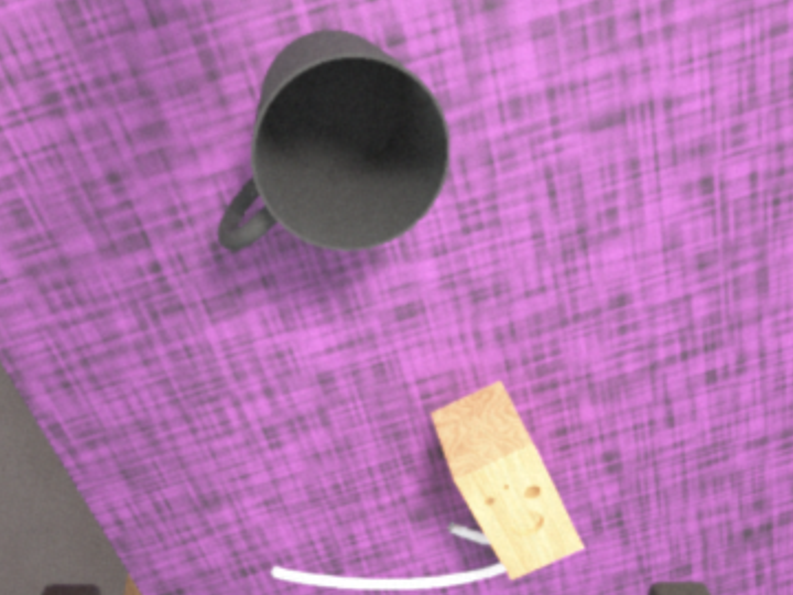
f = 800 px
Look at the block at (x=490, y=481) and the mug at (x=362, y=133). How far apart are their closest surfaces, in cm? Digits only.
17.8
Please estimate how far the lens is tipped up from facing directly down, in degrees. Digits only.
28
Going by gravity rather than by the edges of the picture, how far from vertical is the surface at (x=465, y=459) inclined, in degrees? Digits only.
0
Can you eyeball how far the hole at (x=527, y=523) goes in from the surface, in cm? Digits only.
0.6
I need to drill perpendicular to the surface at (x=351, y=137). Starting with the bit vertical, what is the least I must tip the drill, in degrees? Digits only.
0
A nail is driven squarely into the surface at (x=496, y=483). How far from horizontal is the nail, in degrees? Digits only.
89
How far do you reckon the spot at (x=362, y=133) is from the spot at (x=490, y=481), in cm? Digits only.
22.4
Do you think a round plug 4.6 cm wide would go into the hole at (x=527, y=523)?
no
